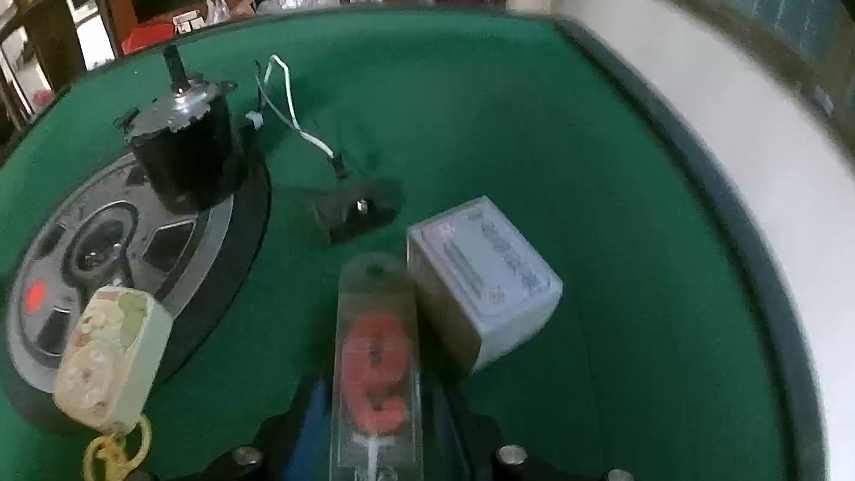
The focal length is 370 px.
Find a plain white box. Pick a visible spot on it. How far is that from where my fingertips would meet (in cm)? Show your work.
Where the fingertips would meet: pixel (379, 398), depth ≈ 12.9 cm
Plain white box: pixel (486, 289), depth ≈ 11.5 cm
Ahead = object depth − fingertip depth = 11.5 − 12.9 = -1.4 cm
Right of the fingertips ≈ 3.4 cm
Down from the fingertips ≈ -3.9 cm
Total distance = √(ahead² + right² + down²) = √((-1.4)² + 3.4² + (-3.9)²) = 5.4 cm
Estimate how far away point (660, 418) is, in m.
0.116
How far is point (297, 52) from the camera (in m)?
0.310
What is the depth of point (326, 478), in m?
0.120
